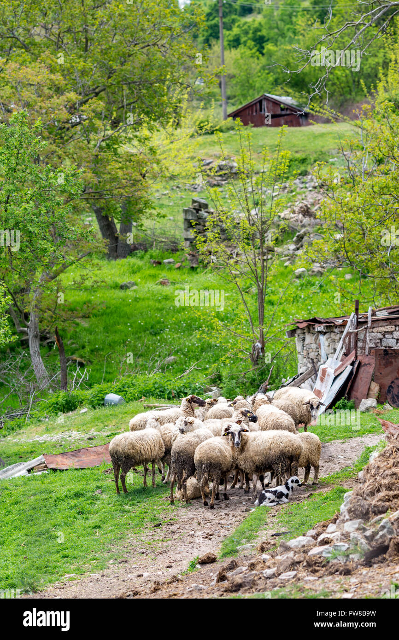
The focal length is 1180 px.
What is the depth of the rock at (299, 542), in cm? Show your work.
Endpoints: (287, 545), (313, 539)
Physical span ~ 28.2 cm
Span in the image = sqrt((313 - 287)**2 + (545 - 539)**2) = 27 px
Depth = focal length * physical span / span in the image = 1180 * 28.2 / 27 = 1232.4 cm
